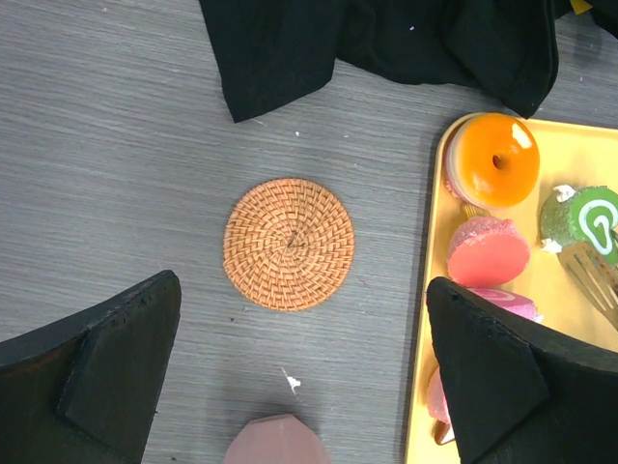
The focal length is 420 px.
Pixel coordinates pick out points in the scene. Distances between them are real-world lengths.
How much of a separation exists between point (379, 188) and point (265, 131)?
0.10m

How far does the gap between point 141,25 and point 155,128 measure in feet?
0.24

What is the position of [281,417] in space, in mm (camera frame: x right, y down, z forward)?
(-20, 136, 304)

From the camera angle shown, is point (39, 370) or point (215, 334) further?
point (215, 334)

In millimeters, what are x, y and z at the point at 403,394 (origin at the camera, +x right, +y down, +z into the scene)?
(75, 129, 330)

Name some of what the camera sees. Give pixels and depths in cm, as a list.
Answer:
- glossy orange donut [490, 160]: 29.3 cm
- grey wood-grain table [43, 145]: 29.0 cm
- pink round sweet [487, 249]: 28.8 cm
- round woven rattan coaster [289, 244]: 30.8 cm
- green swirl roll [586, 215]: 30.1 cm

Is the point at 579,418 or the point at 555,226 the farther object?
the point at 555,226

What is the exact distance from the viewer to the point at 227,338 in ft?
1.02

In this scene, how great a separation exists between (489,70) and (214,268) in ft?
0.79

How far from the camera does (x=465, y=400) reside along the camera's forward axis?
0.11m

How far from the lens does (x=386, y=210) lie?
320 mm

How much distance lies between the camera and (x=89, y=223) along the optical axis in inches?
11.65

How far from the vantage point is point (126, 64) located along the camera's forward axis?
0.29 m

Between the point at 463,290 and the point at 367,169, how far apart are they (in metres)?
0.20

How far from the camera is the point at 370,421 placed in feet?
1.08

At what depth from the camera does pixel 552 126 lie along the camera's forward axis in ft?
1.06

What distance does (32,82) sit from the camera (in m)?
0.29

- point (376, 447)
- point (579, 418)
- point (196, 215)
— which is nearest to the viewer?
point (579, 418)
